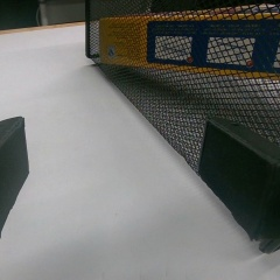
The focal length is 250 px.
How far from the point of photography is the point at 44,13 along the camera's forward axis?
1600mm

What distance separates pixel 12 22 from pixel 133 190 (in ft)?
5.549

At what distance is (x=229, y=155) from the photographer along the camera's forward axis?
0.314 ft

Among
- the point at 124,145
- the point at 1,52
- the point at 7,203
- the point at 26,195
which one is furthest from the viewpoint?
the point at 1,52

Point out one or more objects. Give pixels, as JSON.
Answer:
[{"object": "box", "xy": [224, 49]}, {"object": "basket", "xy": [201, 93]}]

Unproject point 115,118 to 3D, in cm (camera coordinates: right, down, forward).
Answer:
(-2.7, -2.3, 27.4)

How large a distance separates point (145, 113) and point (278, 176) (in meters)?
0.208

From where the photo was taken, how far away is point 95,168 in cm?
21.8

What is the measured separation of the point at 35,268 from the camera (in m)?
0.149

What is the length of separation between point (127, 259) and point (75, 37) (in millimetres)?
391

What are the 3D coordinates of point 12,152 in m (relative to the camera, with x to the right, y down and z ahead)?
(-0.046, 0.004, 0.085)

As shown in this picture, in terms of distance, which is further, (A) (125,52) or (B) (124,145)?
(A) (125,52)

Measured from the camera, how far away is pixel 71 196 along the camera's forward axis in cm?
19.2

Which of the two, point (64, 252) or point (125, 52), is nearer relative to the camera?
point (64, 252)

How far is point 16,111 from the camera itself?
0.858ft

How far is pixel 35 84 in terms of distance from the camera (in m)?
0.306

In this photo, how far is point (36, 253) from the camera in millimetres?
156

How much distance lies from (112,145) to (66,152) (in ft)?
0.147
